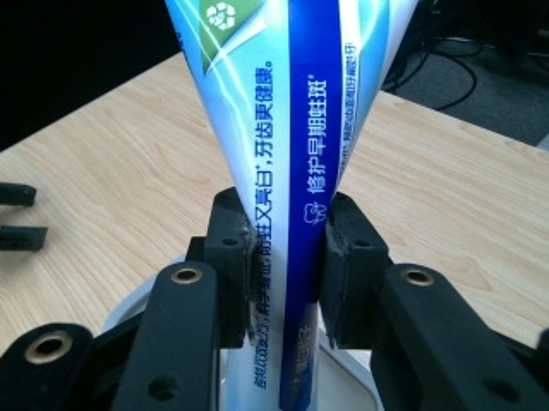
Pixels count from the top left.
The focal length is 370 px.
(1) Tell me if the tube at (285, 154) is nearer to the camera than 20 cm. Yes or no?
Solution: Yes
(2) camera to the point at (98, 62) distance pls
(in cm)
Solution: Around 65.5 cm
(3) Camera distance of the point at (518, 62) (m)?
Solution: Around 1.350 m
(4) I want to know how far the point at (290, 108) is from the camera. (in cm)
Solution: Around 7.9 cm
